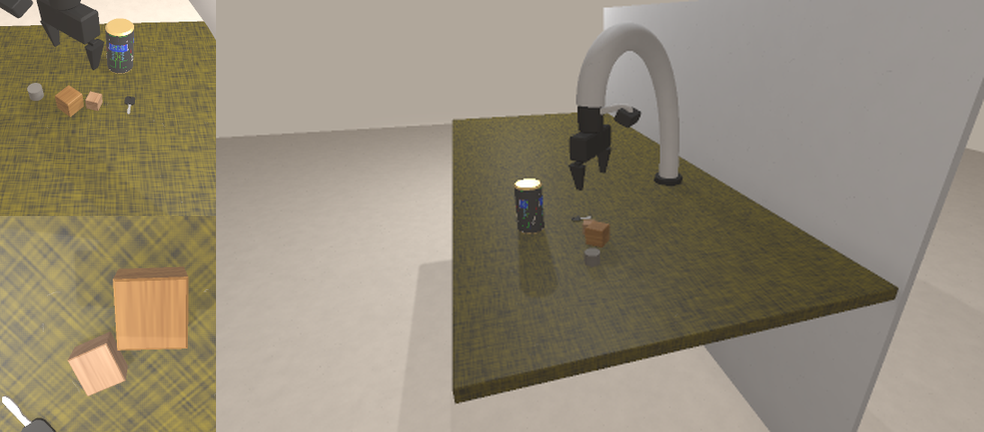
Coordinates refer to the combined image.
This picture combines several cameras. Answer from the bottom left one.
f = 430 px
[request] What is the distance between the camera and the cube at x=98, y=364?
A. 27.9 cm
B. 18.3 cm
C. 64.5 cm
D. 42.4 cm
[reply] A
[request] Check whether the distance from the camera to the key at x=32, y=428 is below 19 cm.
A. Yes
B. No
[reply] B
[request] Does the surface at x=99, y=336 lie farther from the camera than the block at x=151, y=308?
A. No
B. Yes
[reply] B
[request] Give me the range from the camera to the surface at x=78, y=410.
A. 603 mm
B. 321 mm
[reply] B
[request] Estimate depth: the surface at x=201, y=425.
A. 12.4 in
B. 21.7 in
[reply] A
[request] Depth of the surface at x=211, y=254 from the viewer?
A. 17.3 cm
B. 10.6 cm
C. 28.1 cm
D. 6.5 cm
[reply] C
